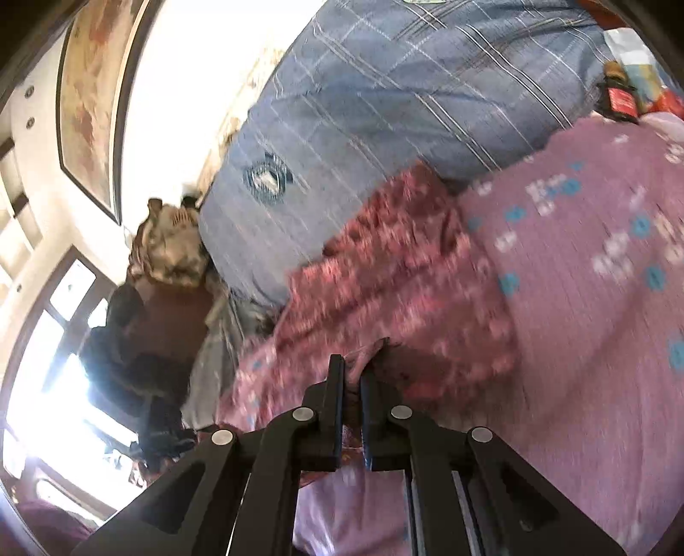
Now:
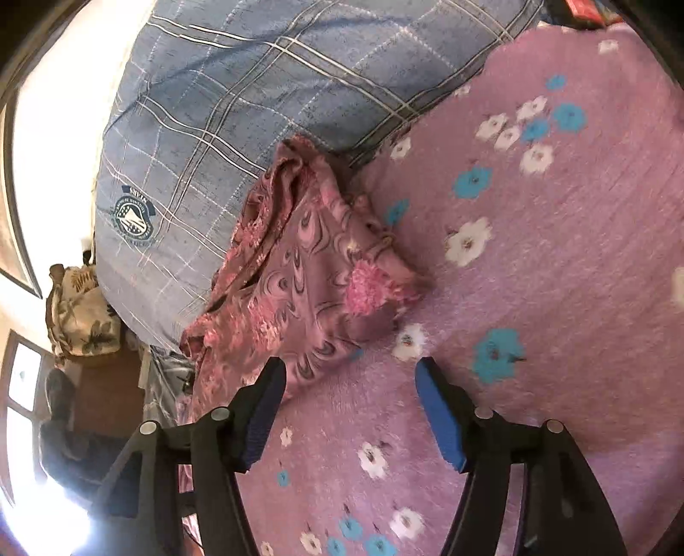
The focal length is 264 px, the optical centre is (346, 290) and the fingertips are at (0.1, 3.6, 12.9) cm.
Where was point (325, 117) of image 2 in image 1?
[442, 155]
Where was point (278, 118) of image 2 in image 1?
[411, 146]
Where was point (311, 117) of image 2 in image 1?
[433, 153]
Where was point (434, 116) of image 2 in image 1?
[508, 173]
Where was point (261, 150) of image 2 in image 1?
[395, 164]
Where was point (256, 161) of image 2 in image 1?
[389, 170]
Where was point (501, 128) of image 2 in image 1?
[537, 188]
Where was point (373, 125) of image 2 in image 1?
[470, 167]
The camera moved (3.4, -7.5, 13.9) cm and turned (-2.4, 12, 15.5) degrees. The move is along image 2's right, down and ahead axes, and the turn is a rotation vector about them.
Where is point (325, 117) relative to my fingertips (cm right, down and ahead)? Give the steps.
Match in image 1: (442, 155)
Lens distortion: too large to triangulate
Estimated depth ≈ 23.0 cm
Right of the camera ≈ -2.1 cm
Down from the camera ≈ -18.0 cm
From the fingertips = (right, down, depth) - fingertips = (-2.1, -18.0, 23.0) - (0.1, 3.6, 12.9) = (-2.2, -21.6, 10.1) cm
Is that point where the fingertips would close? no
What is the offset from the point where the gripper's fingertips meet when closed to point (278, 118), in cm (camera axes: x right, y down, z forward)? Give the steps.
Match in image 1: (411, 146)
Lens distortion: too large to triangulate
Estimated depth ≈ 23.7 cm
Right of the camera ≈ -7.5 cm
Down from the camera ≈ -18.9 cm
From the fingertips = (right, down, depth) - fingertips = (-7.5, -18.9, 23.7) - (0.1, 3.6, 12.9) = (-7.6, -22.5, 10.8) cm
Is that point where the fingertips would close? no
